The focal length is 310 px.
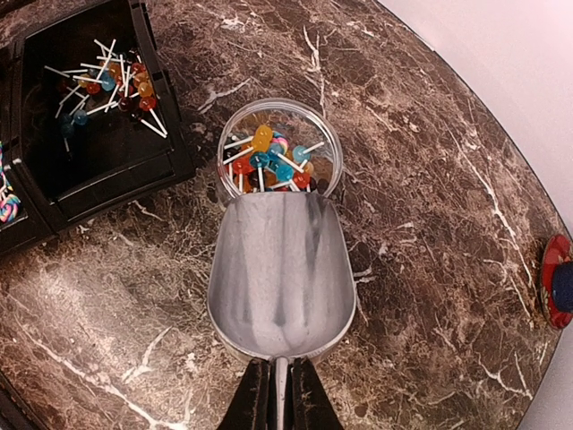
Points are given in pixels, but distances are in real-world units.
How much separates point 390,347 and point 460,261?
0.450 ft

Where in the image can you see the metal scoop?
(279, 269)

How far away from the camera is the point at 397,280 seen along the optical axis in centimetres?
29.9

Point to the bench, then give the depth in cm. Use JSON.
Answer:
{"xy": [430, 224], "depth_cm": 32.3}

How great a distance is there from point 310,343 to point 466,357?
12.42 inches

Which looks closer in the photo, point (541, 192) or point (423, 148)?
point (423, 148)

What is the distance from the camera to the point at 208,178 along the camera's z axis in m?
0.282

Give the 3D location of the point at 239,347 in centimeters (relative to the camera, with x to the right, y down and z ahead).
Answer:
(-1.4, 4.7, 10.2)

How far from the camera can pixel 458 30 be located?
0.361 meters

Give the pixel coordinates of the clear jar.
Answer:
[235, 116]

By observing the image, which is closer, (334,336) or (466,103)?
(334,336)

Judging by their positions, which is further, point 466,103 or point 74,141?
point 466,103

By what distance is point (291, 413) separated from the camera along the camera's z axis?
0.063 m

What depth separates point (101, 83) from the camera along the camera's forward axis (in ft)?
0.793

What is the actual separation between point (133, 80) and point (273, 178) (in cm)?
16.6

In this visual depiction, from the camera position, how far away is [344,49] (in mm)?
356

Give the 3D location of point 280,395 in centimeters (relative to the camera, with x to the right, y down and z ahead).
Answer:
(0.1, 4.7, 7.1)

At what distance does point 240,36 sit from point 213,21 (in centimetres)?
4.4

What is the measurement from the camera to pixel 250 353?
3.94 inches

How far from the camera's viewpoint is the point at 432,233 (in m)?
0.321
